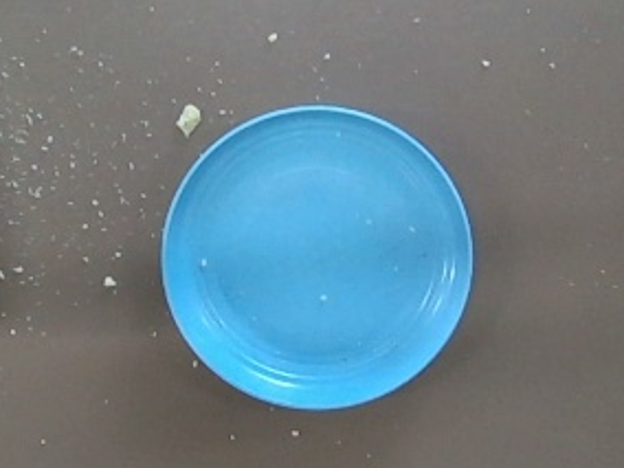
The z-distance from the camera to the blue plate near (317, 234) is fifty-six centimetres.
The blue plate near (317, 234) is approximately twenty centimetres in width.
